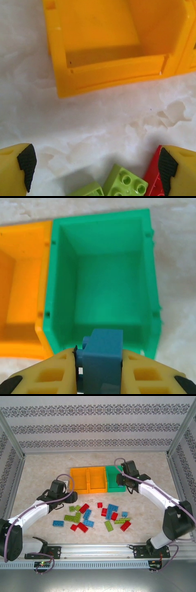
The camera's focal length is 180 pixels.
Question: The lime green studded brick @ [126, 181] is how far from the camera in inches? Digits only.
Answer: 6.4

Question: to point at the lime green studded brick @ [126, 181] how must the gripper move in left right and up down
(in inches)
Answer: right: 1.1, down: 3.0

